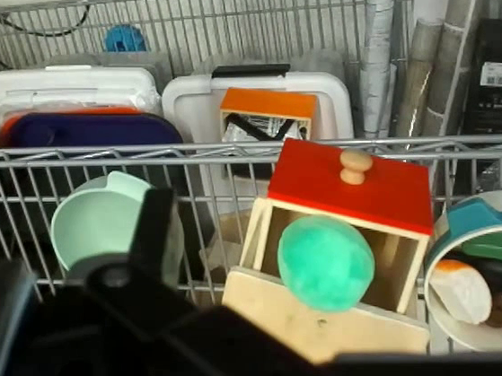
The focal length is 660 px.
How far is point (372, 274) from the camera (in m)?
0.440
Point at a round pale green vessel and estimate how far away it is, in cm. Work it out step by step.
Location: (323, 247)
Edges: (279, 240), (369, 285)
Apparent size = √((369 − 279)² + (285 − 240)²) = 101 px
Real size ≈ 6.5 cm
Depth = focal length × real size / apparent size = 660 × 6.5 / 101 = 42.5 cm
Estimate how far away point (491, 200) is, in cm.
48.3
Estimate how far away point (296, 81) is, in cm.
95.1
